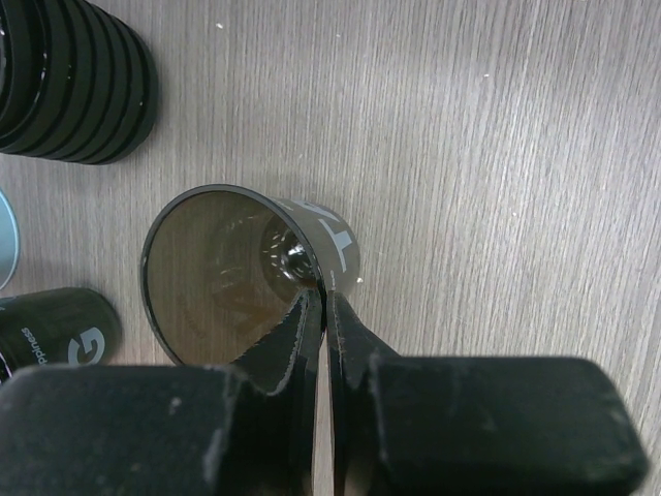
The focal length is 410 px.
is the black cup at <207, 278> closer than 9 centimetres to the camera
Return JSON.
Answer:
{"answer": false}
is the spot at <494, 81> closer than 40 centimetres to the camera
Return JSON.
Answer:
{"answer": true}
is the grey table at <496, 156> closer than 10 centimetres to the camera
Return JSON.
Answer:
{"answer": false}
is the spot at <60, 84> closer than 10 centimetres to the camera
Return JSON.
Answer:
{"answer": false}
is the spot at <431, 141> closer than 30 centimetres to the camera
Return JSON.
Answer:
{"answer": true}
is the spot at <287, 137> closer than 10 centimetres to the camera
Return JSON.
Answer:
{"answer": false}
